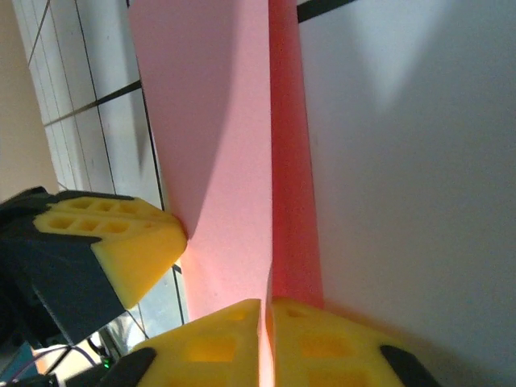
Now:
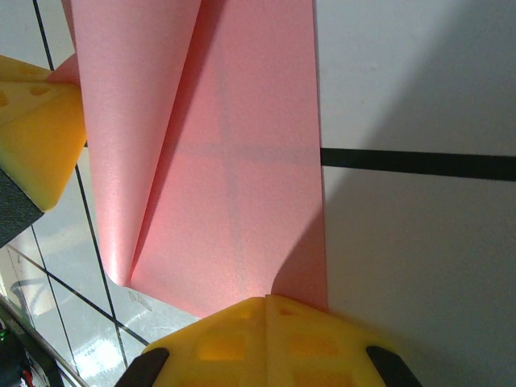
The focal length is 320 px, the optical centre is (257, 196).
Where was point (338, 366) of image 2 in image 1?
on the gripper
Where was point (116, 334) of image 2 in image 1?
out of view
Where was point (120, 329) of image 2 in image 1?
out of view
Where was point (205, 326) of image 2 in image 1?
on the gripper
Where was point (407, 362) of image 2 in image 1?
on the gripper
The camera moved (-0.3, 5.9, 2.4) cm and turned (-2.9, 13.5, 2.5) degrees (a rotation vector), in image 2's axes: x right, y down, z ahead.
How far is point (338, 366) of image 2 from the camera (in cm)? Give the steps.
Same point in image 1: it moves with the camera, so can't triangulate
Depth by eye ≈ 5.8 cm
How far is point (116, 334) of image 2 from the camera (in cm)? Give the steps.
Same point in image 1: out of view, so can't triangulate
Depth by eye ≈ 18.2 cm
